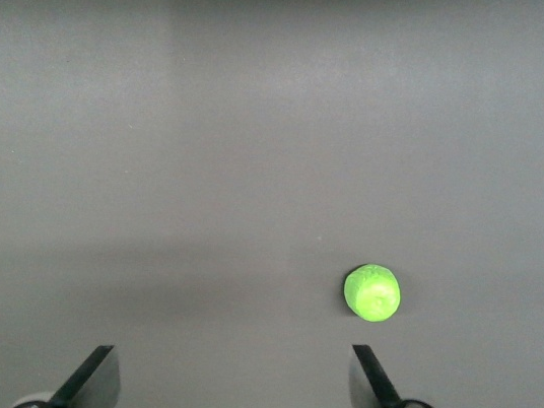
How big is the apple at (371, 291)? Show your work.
Actual size ~ 7.9 cm
Edge pixels: (371, 264), (371, 322)
Apparent size = 322 - 264 = 58 px
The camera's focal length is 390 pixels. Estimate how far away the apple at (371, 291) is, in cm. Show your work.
Depth = focal length * actual size / apparent size = 390 * 7.9 / 58 = 53.1 cm
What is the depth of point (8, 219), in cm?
57.0
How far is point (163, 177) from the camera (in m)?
0.55
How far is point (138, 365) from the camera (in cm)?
61.6
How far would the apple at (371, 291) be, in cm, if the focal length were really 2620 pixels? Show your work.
Depth = focal length * actual size / apparent size = 2620 * 7.9 / 58 = 356.9 cm
